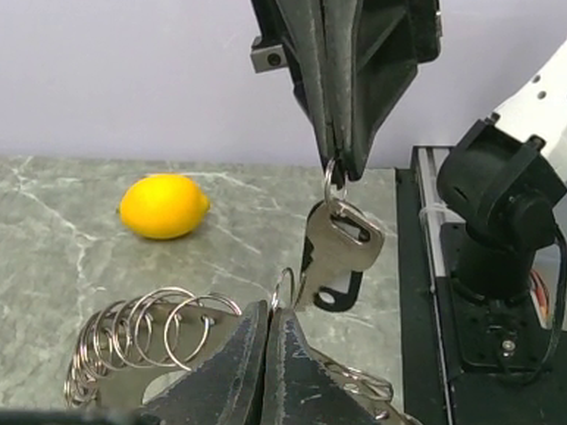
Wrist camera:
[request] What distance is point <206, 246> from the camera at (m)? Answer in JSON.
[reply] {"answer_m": 0.595}
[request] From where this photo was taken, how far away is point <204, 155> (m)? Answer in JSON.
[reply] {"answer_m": 0.810}
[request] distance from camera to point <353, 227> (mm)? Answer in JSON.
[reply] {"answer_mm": 180}
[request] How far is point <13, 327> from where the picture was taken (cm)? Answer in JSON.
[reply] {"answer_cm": 50.0}
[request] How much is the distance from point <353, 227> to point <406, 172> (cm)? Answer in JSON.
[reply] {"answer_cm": 57.1}
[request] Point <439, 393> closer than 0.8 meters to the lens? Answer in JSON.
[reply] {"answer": true}
